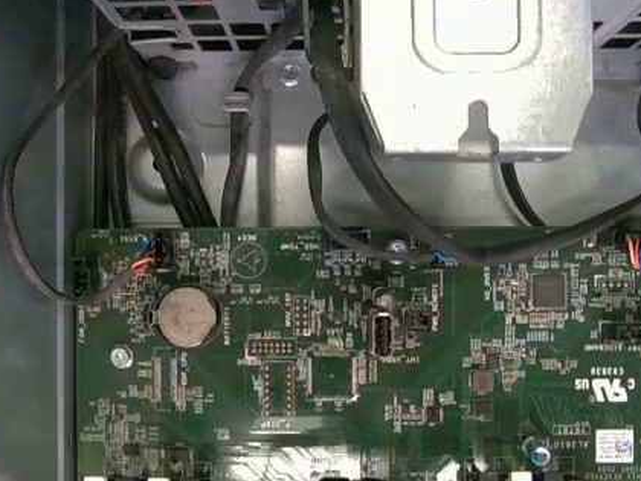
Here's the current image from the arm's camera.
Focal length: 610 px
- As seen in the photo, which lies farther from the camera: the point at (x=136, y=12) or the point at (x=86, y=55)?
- the point at (x=86, y=55)
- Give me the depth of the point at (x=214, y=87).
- 23 cm
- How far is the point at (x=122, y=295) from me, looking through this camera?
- 21 cm
